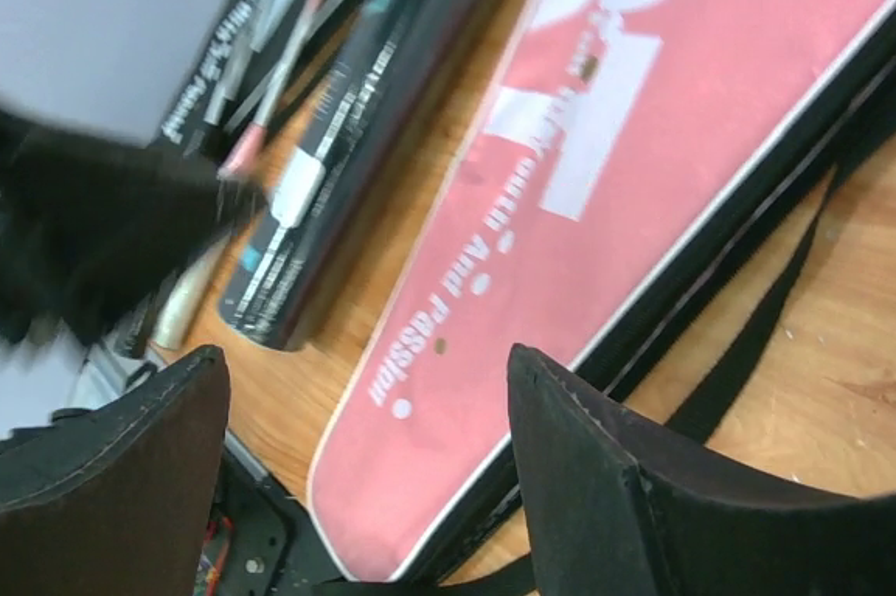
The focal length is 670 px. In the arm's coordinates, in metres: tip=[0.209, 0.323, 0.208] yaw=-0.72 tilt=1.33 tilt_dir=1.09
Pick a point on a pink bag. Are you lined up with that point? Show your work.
Pink bag: at (719, 6)
Going straight down, the gripper lands at: (683, 435)
Offset right in the picture ≈ 0.057 m
Offset up in the picture ≈ 0.160 m
Picture right, in the arm's axes = (cos(yaw), sin(yaw)) = (cos(-0.72), sin(-0.72)) = (0.752, -0.659)
Picture up, in the arm's axes = (-sin(yaw), cos(yaw)) = (0.659, 0.752)
Move = offset right × picture right + offset up × picture up = 0.057 × (0.752, -0.659) + 0.160 × (0.659, 0.752) = (0.148, 0.083) m
New position = tip + move = (0.209, 0.323) + (0.148, 0.083) = (0.357, 0.406) m
Distance to move = √(0.148² + 0.083²) = 0.170 m
Lined up (within 0.02 m)? 0.170 ≥ 0.02, so no
